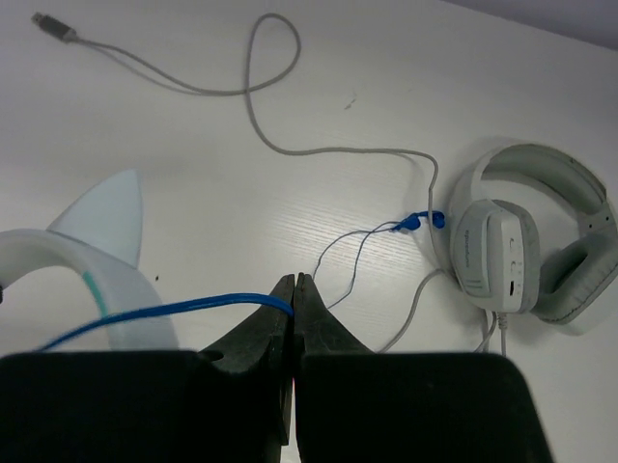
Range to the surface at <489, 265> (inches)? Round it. About 14 inches.
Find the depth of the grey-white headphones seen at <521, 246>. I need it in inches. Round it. That's 14 inches.
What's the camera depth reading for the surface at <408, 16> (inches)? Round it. 19 inches from the camera.
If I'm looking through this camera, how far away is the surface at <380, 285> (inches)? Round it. The surface at <380, 285> sits about 17 inches away.
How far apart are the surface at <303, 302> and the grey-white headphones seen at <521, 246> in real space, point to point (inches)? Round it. It's about 12 inches.
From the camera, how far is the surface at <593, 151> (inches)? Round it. The surface at <593, 151> sits about 19 inches away.
